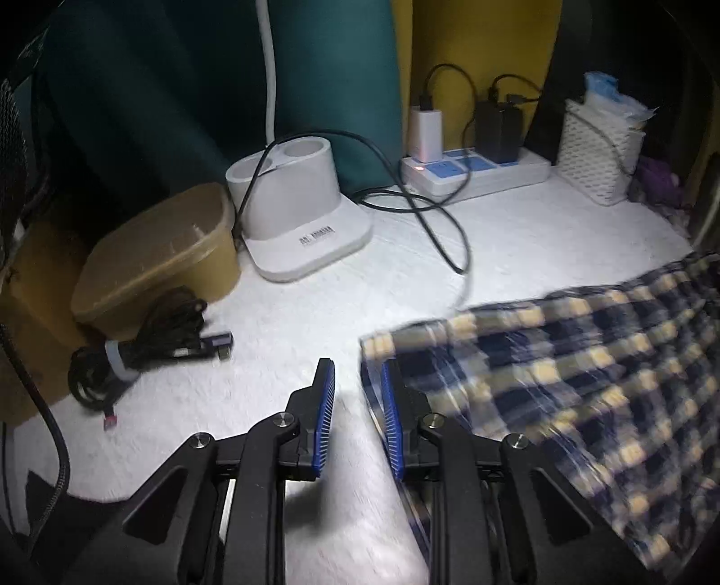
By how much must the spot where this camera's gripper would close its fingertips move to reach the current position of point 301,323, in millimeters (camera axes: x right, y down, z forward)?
(-36, -17, 45)

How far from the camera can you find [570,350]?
13.0 cm

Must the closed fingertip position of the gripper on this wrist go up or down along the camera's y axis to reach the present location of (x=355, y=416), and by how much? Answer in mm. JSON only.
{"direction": "down", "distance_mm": 28}

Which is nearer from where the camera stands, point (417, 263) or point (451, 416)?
point (451, 416)

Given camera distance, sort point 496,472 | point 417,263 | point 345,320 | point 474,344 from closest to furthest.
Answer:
1. point 496,472
2. point 474,344
3. point 345,320
4. point 417,263

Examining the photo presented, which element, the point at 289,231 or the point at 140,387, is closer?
the point at 140,387

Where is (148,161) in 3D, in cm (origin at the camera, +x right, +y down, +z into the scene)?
(-18.6, -12.0, 16.9)

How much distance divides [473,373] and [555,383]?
0.05 metres

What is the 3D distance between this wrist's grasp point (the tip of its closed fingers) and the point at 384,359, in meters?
0.02

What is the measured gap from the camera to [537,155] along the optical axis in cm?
26.4

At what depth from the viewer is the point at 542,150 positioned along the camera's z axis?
10.78 inches

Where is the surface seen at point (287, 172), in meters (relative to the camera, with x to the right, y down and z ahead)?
(-0.052, -0.092, 0.185)

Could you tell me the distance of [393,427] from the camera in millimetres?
81

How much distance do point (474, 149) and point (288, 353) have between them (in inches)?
11.17

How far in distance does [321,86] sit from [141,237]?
182mm

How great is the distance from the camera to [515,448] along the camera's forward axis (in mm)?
63

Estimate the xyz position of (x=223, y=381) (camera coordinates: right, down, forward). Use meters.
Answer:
(-0.083, 0.053, 0.151)

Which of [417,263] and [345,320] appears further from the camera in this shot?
[417,263]

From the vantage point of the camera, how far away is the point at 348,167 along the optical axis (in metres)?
0.23

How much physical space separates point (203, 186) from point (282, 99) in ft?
0.33

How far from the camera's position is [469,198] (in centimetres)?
24.8

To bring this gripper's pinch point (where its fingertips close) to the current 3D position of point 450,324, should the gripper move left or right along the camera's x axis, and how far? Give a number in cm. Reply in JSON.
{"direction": "right", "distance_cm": 5.3}

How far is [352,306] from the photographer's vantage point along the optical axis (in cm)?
18.1

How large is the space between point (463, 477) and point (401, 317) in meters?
0.12

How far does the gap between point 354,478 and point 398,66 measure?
0.27 metres

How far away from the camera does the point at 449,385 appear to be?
128 mm

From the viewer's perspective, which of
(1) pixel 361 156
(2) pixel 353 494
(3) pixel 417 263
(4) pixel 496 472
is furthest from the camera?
(1) pixel 361 156
